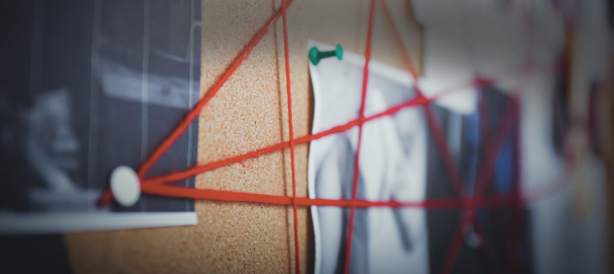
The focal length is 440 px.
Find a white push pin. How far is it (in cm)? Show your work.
Position in the image: (125, 185)
Endpoints: (120, 165), (129, 205)
Size in pixels = √((129 − 120)² + (205 − 165)²) = 41 px
Real size ≈ 1.0 cm
Depth = focal length × real size ÷ size in pixels = 440 × 1.0 ÷ 41 = 10.7 cm
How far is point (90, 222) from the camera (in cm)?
9.9
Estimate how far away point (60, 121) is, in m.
0.09
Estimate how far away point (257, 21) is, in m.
0.14
